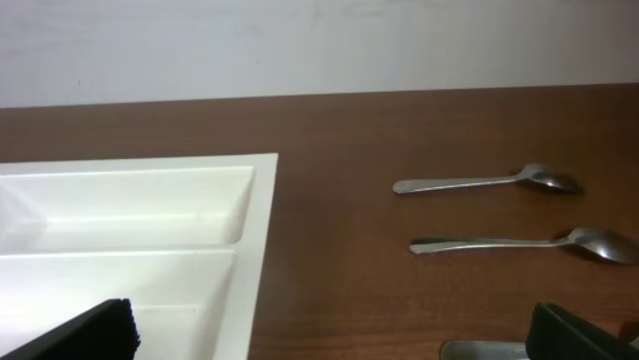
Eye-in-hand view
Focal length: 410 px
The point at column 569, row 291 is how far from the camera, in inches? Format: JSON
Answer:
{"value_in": 11.8}
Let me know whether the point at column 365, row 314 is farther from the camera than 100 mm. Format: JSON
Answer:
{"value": true}
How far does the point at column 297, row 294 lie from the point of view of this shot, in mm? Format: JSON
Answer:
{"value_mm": 309}
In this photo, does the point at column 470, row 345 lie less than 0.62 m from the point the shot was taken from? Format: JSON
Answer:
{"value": true}
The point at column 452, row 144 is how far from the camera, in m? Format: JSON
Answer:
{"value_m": 0.480}
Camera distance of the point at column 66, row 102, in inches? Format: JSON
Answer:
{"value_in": 24.4}
